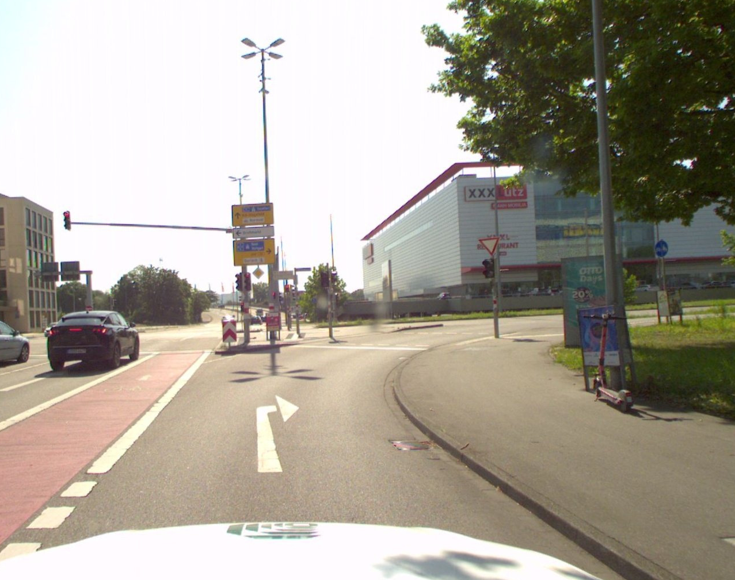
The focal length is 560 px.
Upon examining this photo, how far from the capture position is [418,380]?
11113 millimetres

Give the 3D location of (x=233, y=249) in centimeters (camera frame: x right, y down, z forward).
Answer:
(-636, -184, 2522)

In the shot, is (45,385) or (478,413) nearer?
(478,413)

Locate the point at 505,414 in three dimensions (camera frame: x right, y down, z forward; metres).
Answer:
(1.72, 1.63, 7.78)

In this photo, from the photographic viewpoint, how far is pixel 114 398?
9564 millimetres

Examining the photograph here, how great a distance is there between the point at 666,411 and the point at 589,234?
184 feet

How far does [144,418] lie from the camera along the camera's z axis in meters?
7.88

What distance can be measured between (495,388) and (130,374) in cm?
888

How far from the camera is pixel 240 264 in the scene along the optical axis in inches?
992

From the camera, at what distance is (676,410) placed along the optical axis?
7.60 meters

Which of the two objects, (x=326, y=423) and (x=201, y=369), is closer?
(x=326, y=423)

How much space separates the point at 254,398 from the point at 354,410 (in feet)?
7.00

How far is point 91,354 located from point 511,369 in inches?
411

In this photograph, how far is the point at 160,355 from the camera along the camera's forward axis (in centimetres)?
1934

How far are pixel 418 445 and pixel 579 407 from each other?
2.55m

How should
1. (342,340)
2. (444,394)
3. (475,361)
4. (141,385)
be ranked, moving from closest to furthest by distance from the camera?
(444,394) < (141,385) < (475,361) < (342,340)

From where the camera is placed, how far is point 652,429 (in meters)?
6.61

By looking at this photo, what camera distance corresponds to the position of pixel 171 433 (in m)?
6.86

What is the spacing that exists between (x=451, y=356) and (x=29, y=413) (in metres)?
10.7

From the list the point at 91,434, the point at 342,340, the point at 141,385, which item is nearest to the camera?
the point at 91,434

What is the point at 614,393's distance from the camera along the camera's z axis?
310 inches

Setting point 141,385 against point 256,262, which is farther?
point 256,262

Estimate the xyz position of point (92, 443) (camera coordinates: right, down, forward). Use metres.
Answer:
(-3.37, 1.86, 6.27)
